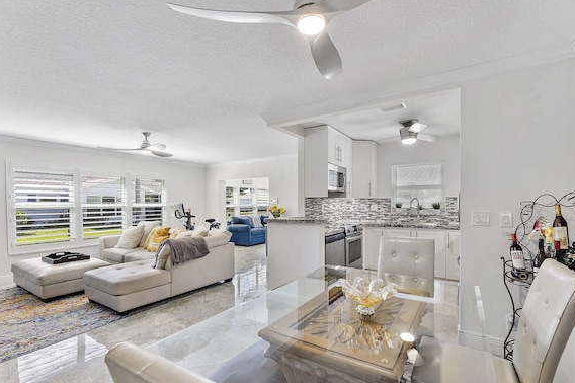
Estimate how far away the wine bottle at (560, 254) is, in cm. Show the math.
Endpoints: (559, 241), (561, 263)
True span ≈ 14.7 cm
Span in pixels = sqrt((561 - 559)^2 + (263 - 241)^2) = 22 px
Focal length ≈ 270 px
Distance from the camera = focal length * true span / span in pixels = 270 * 14.7 / 22 = 180.4 cm
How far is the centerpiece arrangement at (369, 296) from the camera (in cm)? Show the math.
Endpoints: (335, 286), (396, 286)
True span ≈ 34.4 cm
Span in pixels = 396 - 335 = 61 px
Distance from the camera = focal length * true span / span in pixels = 270 * 34.4 / 61 = 152.3 cm
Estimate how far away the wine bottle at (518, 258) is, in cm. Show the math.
Endpoints: (514, 233), (520, 278)
True span ≈ 32.4 cm
Span in pixels = sqrt((520 - 514)^2 + (278 - 233)^2) = 45 px
Distance from the camera = focal length * true span / span in pixels = 270 * 32.4 / 45 = 194.4 cm
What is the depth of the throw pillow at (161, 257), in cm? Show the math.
Endpoints: (167, 244), (157, 269)
True span ≈ 34.3 cm
Span in pixels = sqrt((167 - 157)^2 + (269 - 244)^2) = 27 px
Distance from the camera = focal length * true span / span in pixels = 270 * 34.3 / 27 = 343.0 cm
